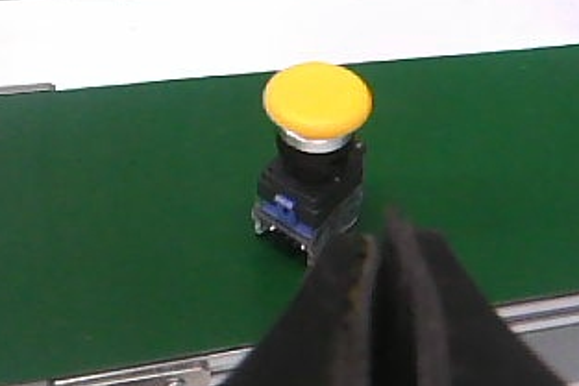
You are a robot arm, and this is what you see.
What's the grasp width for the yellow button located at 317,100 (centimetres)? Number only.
3.8
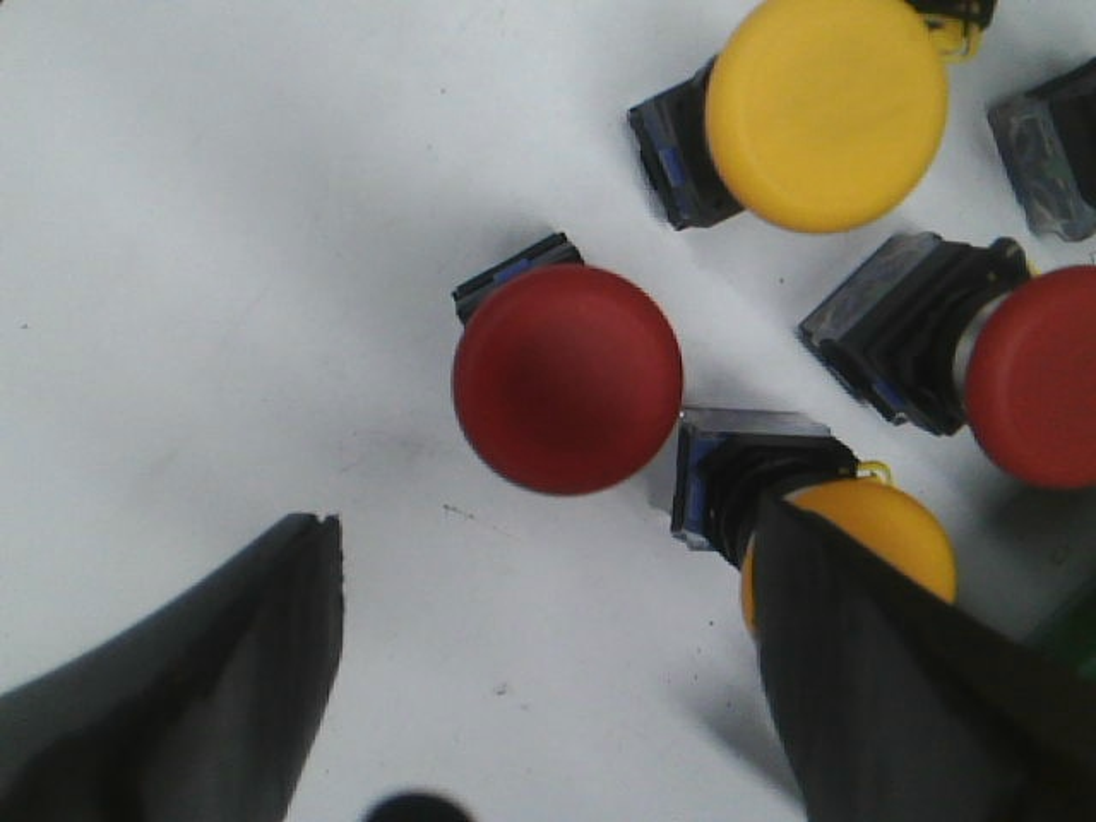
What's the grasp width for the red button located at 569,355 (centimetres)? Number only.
3.8
